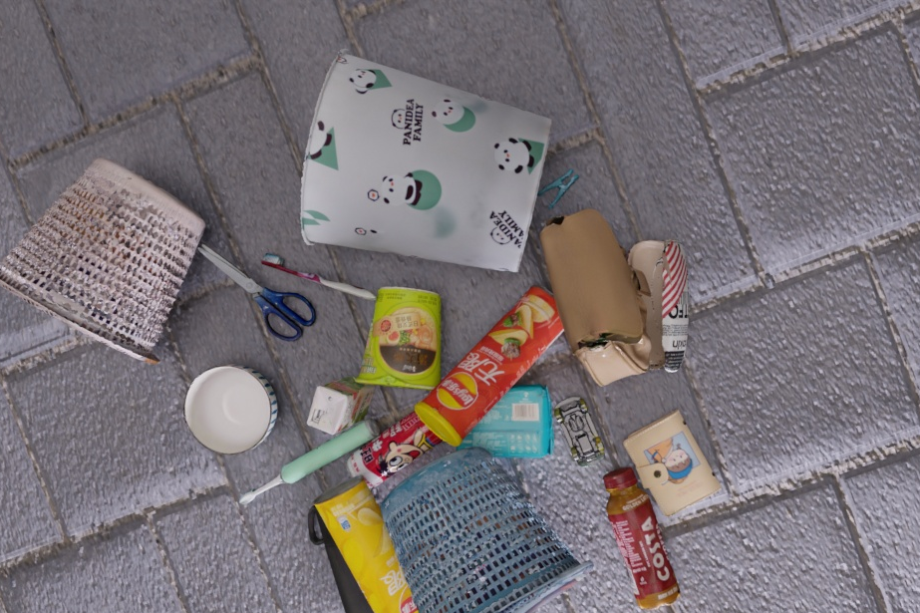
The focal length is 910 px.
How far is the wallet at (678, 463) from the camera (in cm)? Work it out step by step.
Edges: (647, 425), (692, 504)
Actual size ≈ 11.6 cm
Size in pixels = sqrt((692 - 647)^2 + (504 - 425)^2) = 91 px
Distance from the camera = focal length * actual size / size in pixels = 910 * 11.6 / 91 = 116.0 cm
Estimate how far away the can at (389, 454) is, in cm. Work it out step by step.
Edges: (352, 476), (425, 425)
Actual size ≈ 11.5 cm
Size in pixels = sqrt((425 - 352)^2 + (476 - 425)^2) = 89 px
Distance from the camera = focal length * actual size / size in pixels = 910 * 11.5 / 89 = 117.6 cm
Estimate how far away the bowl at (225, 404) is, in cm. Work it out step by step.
Edges: (184, 409), (278, 409)
Actual size ≈ 12.2 cm
Size in pixels = 278 - 184 = 94 px
Distance from the camera = focal length * actual size / size in pixels = 910 * 12.2 / 94 = 118.1 cm
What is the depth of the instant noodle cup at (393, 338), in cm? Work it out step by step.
Edges: (398, 287), (398, 387)
Actual size ≈ 12.6 cm
Size in pixels = 387 - 287 = 100 px
Distance from the camera = focal length * actual size / size in pixels = 910 * 12.6 / 100 = 114.7 cm
